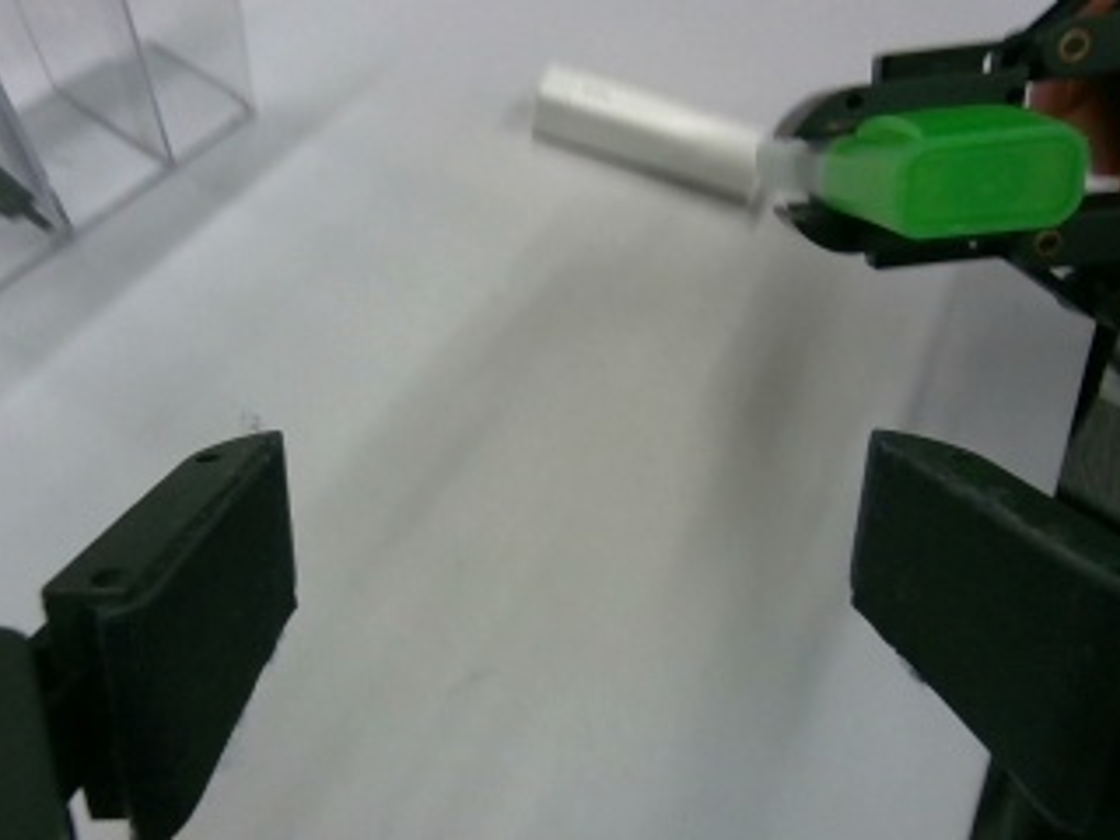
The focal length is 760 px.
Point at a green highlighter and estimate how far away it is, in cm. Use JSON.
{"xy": [971, 169], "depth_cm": 13.1}
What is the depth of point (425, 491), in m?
0.215
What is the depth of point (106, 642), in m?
0.061
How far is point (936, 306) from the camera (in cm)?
28.1
